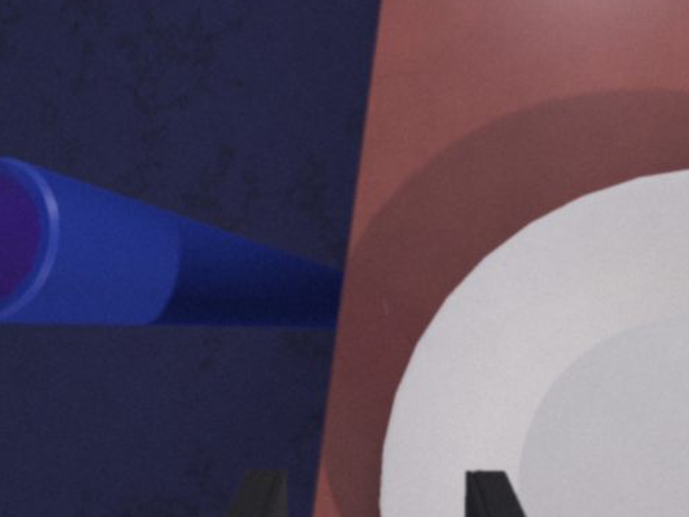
Work out how far the plate at (625,397) is from the camera's viewpoint. Report lengths in metres. Answer in JSON.
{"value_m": 0.219}

How far are point (467,178) and the plate at (625,397) from each other, in metres? Answer in JSON.
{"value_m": 0.115}

Can you tell how far point (484,311) is from the camera, in metres? Answer in JSON.
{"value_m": 0.225}

For point (688,26) and point (102,93), which is farther from the camera? Answer in JSON.
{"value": "point (102,93)"}

In this picture, how far from the camera is point (251,114), in metres? Answer in JSON.
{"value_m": 1.084}

Estimate depth: point (622,270). Report lengths in metres. Answer in JSON.
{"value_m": 0.219}

Let me know the depth of point (37,364). Report lengths in metres. Answer in JSON.
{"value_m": 1.160}

